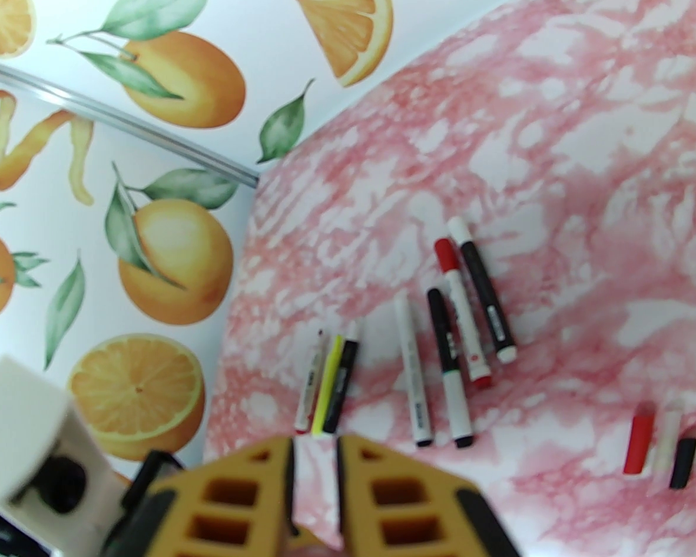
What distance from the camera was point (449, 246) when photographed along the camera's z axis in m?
0.35

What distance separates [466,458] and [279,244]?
478 millimetres

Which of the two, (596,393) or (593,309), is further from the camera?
(593,309)

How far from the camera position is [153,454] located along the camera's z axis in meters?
0.14

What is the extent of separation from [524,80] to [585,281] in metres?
0.22

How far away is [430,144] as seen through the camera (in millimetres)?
429

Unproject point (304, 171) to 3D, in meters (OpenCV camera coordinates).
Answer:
(-0.076, -0.188, 0.675)

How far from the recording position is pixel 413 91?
0.49 m

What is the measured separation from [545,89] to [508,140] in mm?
69

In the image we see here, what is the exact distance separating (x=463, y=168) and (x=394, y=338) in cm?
18.4

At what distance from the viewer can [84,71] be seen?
57.3 centimetres

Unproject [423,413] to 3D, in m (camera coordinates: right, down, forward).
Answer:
(0.064, 0.113, 0.314)

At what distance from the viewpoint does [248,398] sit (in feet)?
1.91

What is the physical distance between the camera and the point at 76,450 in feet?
0.25

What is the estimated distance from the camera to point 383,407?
36.6 cm

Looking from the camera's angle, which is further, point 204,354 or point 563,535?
point 204,354

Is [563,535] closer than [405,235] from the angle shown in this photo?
Yes

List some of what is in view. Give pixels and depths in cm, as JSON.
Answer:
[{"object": "desk", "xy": [553, 152], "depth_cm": 29.1}]
